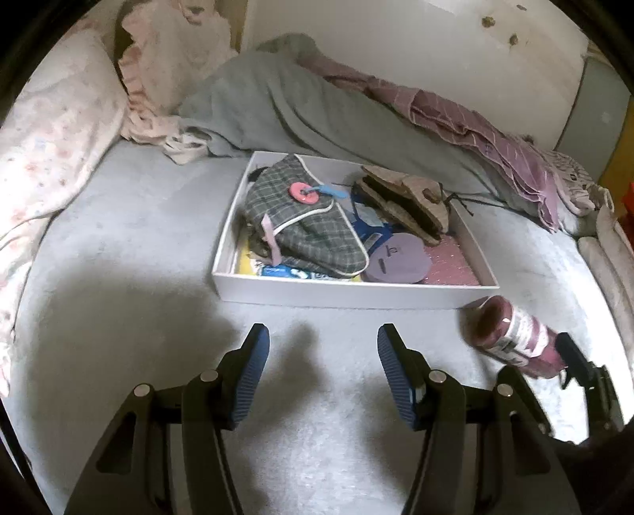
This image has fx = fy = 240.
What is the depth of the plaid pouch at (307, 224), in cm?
19.0
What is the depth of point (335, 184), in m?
0.32
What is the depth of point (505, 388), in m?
0.06
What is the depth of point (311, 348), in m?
0.18
